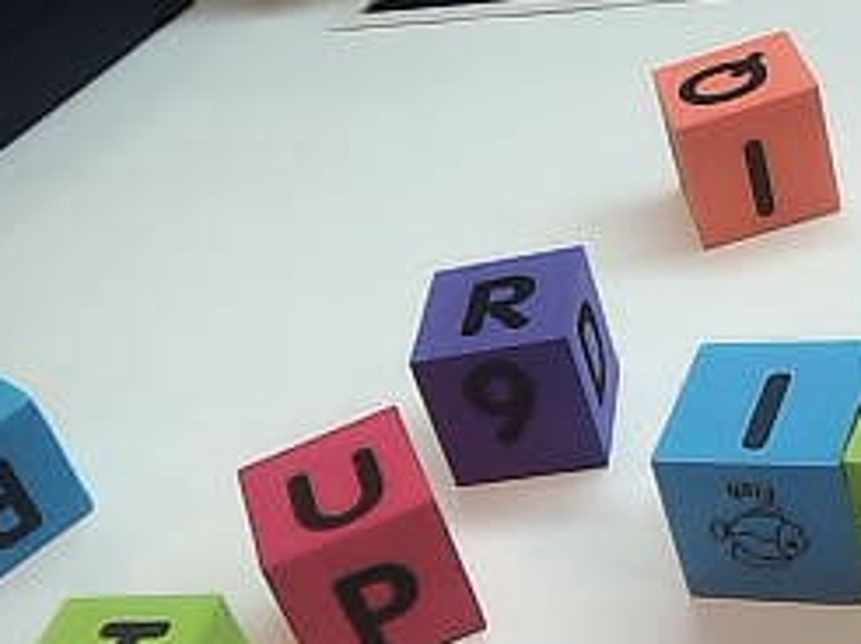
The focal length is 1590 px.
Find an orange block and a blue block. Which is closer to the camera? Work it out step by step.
Orange block: pixel (747, 124), depth ≈ 55.0 cm
Blue block: pixel (754, 484), depth ≈ 40.5 cm
Compare the depths: 40.5 < 55.0
Answer: blue block
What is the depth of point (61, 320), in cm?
68.5
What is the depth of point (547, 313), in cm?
48.4
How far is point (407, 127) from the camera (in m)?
0.73
